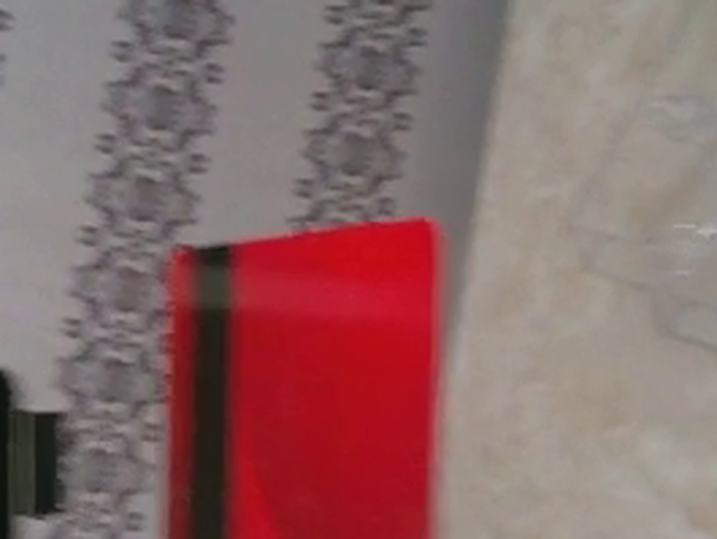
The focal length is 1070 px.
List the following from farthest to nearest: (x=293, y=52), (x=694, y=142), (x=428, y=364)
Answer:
1. (x=293, y=52)
2. (x=694, y=142)
3. (x=428, y=364)

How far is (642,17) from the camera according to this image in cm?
53.4

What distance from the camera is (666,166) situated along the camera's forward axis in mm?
483

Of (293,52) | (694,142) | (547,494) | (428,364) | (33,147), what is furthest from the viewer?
(293,52)

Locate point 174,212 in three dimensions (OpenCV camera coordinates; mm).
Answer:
(-120, -36, 705)

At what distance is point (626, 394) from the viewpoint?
47.5cm

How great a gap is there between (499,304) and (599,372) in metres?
0.13

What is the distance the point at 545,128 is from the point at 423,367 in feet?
1.70

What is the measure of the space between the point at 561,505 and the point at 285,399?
40.6cm

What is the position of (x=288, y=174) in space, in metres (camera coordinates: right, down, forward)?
(-0.047, -0.062, 0.728)

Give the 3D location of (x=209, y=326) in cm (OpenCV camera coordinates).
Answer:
(-2.0, 0.8, 14.3)

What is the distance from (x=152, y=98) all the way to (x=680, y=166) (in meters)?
0.36

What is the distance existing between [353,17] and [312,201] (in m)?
0.13

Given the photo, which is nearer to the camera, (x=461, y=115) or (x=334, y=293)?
(x=334, y=293)

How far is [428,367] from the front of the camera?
0.376 ft

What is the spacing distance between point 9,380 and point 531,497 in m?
0.38

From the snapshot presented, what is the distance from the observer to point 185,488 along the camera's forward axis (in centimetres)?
14.4

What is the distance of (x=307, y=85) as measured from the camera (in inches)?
28.92

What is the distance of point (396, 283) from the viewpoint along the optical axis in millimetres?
119

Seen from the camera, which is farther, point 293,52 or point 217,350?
point 293,52

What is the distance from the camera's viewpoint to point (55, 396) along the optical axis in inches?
26.71

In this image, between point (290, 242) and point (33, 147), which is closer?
point (290, 242)

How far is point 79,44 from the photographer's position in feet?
2.27
